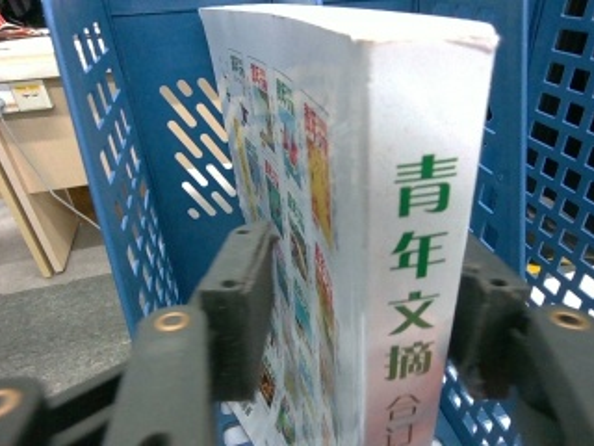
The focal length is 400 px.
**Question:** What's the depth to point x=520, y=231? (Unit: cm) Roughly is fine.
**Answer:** 17 cm

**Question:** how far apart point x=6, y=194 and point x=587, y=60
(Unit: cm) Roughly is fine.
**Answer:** 154 cm

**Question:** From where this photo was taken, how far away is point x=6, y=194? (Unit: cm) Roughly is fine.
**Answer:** 131 cm

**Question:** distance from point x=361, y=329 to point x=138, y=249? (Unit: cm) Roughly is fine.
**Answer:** 14 cm

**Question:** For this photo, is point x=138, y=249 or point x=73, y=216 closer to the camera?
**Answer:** point x=138, y=249

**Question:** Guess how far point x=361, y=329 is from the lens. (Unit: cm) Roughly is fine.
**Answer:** 6 cm

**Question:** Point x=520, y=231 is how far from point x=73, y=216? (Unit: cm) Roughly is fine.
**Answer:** 184 cm

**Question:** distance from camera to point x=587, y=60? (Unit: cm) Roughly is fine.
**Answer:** 21 cm

